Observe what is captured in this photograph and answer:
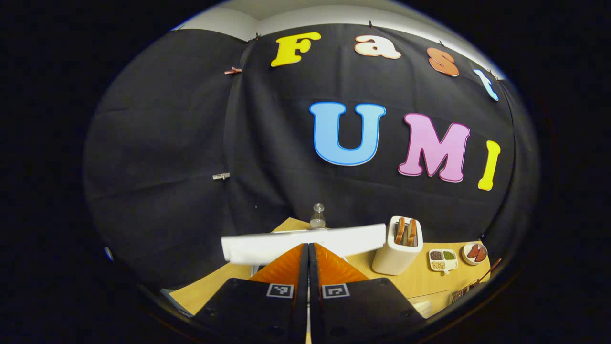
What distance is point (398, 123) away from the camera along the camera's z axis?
517 millimetres

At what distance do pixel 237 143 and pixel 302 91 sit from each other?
1.528ft

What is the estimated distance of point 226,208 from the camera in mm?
826

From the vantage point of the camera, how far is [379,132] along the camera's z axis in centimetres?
56.1

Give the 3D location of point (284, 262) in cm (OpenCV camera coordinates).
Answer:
(-1.7, 7.9, 10.2)

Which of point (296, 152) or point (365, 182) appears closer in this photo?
point (365, 182)

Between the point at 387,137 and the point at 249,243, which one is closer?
the point at 249,243

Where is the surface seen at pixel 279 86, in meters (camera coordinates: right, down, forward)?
(-0.141, -0.522, 0.663)

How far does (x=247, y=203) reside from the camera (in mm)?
848

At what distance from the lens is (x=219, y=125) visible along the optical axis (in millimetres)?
706

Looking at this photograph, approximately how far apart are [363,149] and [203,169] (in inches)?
30.91

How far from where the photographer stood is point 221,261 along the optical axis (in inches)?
30.18

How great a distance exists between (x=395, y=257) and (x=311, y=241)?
1.175 feet

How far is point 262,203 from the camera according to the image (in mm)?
835

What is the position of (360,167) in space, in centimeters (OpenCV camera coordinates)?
(23.0, -3.4, 62.0)

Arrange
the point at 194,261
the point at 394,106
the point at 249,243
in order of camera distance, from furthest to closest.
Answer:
the point at 194,261
the point at 394,106
the point at 249,243

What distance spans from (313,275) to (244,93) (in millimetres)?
940

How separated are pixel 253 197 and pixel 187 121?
0.602 metres

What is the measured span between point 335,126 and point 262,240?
0.596m

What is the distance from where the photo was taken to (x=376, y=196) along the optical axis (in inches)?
24.14

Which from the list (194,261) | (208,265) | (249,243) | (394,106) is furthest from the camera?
(208,265)

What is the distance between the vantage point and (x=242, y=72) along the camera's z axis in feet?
2.228
